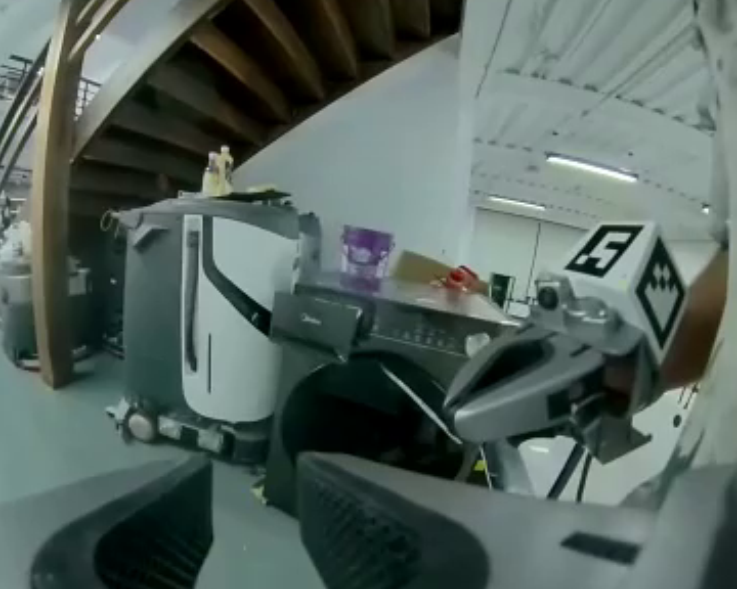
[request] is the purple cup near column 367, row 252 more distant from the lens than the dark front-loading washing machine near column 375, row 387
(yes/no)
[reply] Yes
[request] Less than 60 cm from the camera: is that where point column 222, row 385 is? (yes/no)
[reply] No
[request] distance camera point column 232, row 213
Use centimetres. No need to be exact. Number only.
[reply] 99
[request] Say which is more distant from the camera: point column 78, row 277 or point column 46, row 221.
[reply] point column 78, row 277
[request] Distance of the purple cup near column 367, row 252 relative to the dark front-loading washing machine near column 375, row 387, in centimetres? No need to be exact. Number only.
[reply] 42
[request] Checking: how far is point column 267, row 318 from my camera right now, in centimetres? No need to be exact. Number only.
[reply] 107
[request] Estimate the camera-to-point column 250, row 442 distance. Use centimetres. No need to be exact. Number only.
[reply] 112
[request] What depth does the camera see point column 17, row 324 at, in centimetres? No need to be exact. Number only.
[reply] 106
